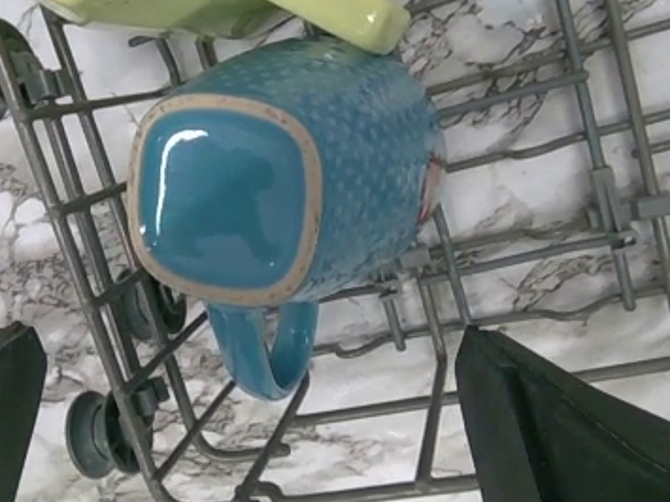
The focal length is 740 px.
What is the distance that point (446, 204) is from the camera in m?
0.282

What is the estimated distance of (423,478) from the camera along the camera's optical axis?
211 mm

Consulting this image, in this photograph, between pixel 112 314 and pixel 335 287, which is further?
pixel 112 314

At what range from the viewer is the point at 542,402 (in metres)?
0.110

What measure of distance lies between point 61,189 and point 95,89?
0.152ft

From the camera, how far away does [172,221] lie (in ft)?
0.579

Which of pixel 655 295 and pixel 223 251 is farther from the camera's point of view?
pixel 655 295

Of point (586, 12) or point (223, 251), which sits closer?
point (223, 251)

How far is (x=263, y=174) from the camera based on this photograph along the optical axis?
6.64 inches

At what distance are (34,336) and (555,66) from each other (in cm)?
19.8

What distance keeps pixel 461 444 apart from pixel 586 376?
0.188ft

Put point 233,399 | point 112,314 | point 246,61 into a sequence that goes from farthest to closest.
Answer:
1. point 233,399
2. point 112,314
3. point 246,61

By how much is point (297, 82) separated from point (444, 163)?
3.79 inches

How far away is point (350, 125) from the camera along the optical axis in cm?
18.3

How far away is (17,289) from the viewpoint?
0.329 metres

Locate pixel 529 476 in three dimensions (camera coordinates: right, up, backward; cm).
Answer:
(3.0, -3.4, -11.5)

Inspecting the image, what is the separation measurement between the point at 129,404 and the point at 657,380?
0.194 meters

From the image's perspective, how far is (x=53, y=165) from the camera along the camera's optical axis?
0.309 meters

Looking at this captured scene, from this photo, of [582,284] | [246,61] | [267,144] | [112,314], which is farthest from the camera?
[582,284]

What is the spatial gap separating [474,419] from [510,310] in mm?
147

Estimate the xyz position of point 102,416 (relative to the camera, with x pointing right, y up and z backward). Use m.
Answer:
(-0.074, -0.053, -0.231)

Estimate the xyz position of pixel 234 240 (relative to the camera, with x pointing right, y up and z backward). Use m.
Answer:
(-0.024, 0.002, -0.174)

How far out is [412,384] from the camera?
11.99 inches
